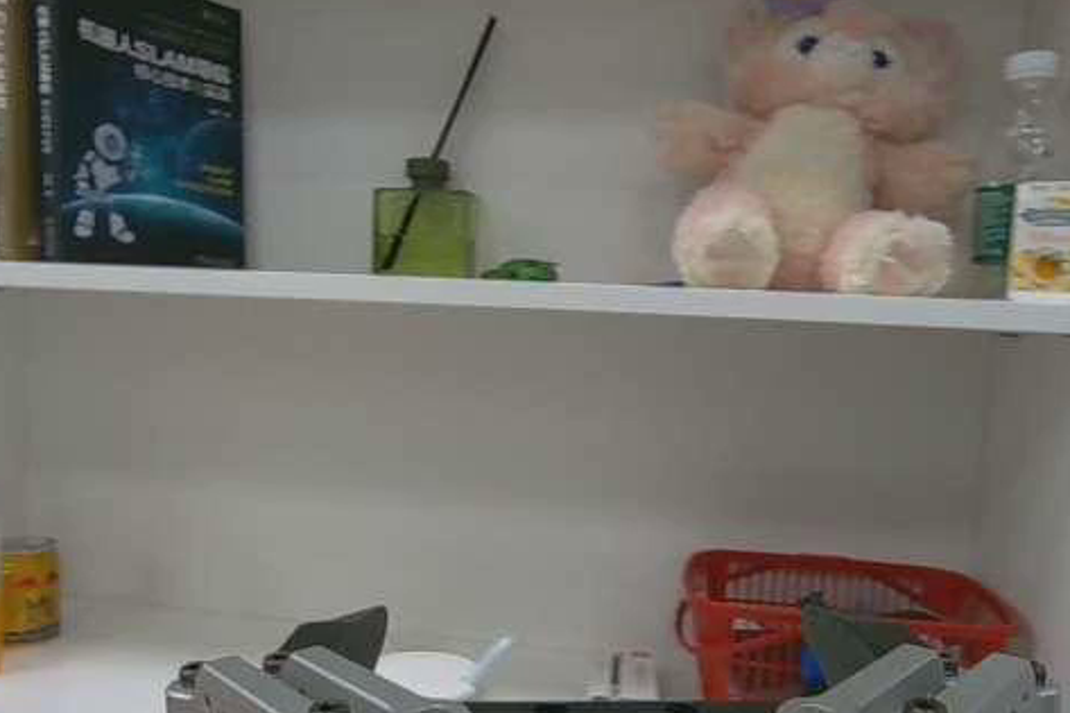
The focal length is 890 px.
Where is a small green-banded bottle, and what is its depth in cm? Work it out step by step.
Position in the image: (424, 225)
Edge pixels: (374, 217), (476, 217)
Apparent size = 476 - 374 = 102 px
Physical size ~ 9.4 cm
Depth = focal length * physical size / apparent size = 890 * 9.4 / 102 = 82.0 cm
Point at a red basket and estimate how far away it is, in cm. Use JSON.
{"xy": [756, 662], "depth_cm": 66.1}
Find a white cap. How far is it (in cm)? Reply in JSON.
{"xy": [1037, 62], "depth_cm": 61.8}
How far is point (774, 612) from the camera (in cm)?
64.3
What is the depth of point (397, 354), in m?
0.86
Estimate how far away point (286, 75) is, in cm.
84.9
